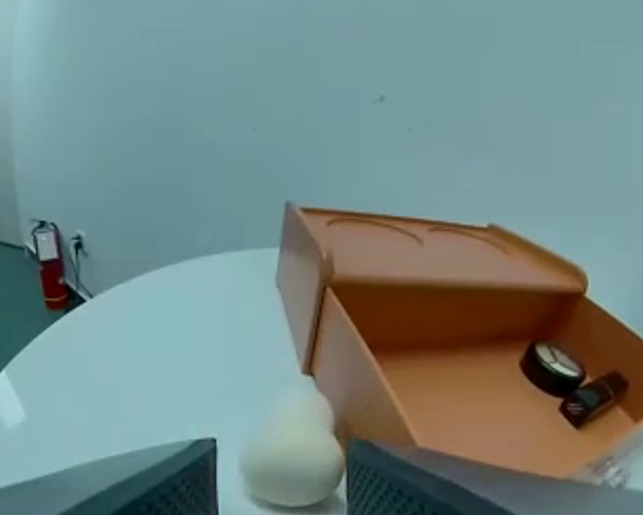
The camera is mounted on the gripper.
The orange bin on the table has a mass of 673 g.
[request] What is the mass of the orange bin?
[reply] 673 g
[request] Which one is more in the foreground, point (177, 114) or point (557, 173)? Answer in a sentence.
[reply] Of point (177, 114) and point (557, 173), the camera is closer to point (557, 173).
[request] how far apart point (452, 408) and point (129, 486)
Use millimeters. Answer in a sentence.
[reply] From point (452, 408) to point (129, 486) it is 176 millimetres.
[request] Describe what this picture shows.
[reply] A gripper reaches toward a pale, rounded object on a white table, next to an open orange bin holding a few small items, with a plain wall and a fire extinguisher behind.
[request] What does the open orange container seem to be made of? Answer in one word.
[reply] Plastic
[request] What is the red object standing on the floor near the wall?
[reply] It is a fire extinguisher.
